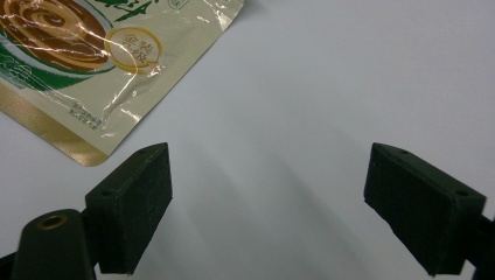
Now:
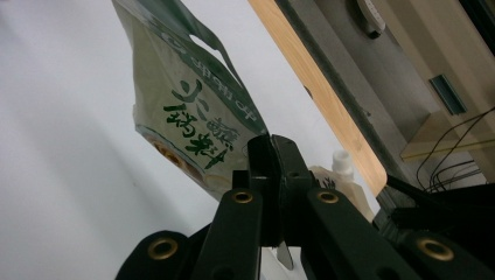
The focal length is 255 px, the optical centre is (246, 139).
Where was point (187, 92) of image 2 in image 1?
moved
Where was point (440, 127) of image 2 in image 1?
out of view
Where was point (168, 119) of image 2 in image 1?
moved
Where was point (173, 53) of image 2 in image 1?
out of view
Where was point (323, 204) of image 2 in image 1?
on the gripper
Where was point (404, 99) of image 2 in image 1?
out of view
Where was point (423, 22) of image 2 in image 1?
out of view
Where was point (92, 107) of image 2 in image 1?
[259, 128]
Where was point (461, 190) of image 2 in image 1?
out of view
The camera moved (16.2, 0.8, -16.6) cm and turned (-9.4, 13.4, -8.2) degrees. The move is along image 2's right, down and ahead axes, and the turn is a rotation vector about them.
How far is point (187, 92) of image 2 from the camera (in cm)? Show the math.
Same point in image 1: it moved, so can't triangulate
Estimated depth ≈ 11.2 cm
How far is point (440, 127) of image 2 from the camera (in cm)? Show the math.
Same point in image 1: out of view, so can't triangulate
Estimated depth ≈ 152.5 cm
